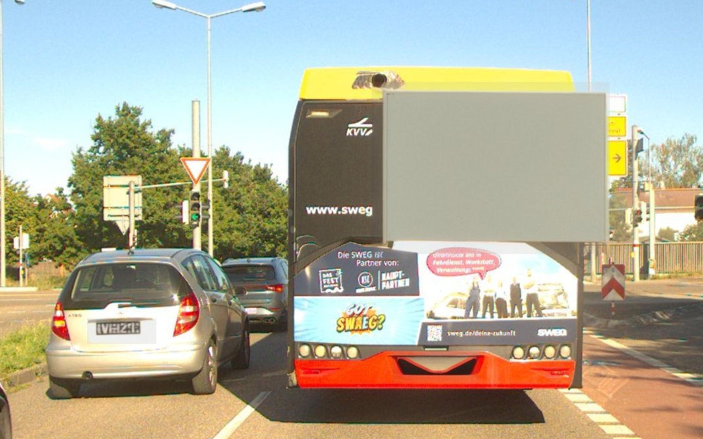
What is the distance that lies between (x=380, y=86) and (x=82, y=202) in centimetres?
7480

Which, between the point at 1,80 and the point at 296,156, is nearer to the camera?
the point at 296,156

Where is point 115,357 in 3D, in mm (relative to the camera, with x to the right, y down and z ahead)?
(-2467, 1381, 11499)

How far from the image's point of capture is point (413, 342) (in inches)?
355

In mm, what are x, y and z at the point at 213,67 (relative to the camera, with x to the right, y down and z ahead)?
(-4206, -4430, 33514)

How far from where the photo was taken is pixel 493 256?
9.00 metres

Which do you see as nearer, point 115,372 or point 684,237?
point 115,372

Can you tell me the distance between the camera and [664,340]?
18.6 m

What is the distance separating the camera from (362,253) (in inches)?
356

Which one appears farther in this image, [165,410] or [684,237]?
[684,237]

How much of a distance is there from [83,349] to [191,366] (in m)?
1.13

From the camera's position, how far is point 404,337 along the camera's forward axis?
29.6ft

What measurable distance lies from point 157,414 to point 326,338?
249 cm

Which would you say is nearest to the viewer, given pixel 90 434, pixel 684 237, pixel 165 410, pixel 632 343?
pixel 90 434

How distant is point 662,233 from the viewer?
211 ft

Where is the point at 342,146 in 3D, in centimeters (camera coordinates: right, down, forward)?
(-8, -59, 912)

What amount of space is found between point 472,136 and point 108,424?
4271 mm

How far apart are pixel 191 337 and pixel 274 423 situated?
7.20 feet

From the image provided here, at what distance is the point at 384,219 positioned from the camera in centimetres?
897

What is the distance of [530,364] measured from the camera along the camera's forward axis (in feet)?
29.6

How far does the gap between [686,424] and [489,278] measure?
7.62 feet

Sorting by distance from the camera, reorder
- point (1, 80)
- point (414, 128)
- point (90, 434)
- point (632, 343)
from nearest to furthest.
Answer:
point (414, 128), point (90, 434), point (632, 343), point (1, 80)

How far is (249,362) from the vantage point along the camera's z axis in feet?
47.7
